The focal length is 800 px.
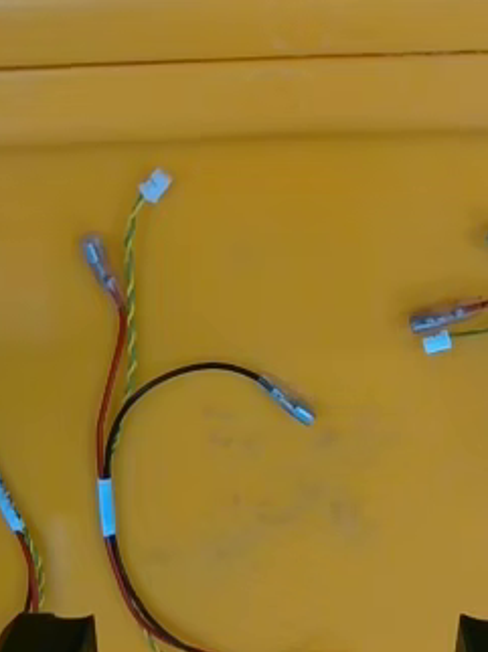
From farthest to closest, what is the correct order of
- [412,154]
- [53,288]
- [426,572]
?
[426,572], [53,288], [412,154]

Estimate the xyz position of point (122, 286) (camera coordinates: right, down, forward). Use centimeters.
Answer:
(-3.6, -1.2, 24.3)

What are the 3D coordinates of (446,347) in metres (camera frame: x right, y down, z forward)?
(0.061, 0.006, 0.242)

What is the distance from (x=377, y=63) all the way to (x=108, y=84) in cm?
5.2

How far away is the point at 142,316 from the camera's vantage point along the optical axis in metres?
0.25

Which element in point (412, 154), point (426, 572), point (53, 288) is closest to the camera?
point (412, 154)

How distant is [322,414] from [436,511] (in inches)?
2.16

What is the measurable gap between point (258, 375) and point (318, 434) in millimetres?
30

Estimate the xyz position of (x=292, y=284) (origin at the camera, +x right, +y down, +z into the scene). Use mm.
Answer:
(15, -13, 240)

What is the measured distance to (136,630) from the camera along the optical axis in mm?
305

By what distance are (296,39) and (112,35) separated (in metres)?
0.04

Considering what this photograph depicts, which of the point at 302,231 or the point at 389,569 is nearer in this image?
the point at 302,231

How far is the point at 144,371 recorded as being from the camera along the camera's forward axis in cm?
25.6

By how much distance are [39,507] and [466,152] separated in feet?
0.60

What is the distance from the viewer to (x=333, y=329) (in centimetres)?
24.6

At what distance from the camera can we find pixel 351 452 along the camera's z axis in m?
0.27

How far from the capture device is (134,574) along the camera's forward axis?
292 millimetres

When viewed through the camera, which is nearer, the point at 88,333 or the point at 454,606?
the point at 88,333

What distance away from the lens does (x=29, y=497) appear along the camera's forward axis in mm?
280

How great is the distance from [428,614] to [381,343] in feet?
0.37

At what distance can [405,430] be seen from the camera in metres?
0.26

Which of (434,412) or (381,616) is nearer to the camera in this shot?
(434,412)

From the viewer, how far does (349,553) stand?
0.28 m
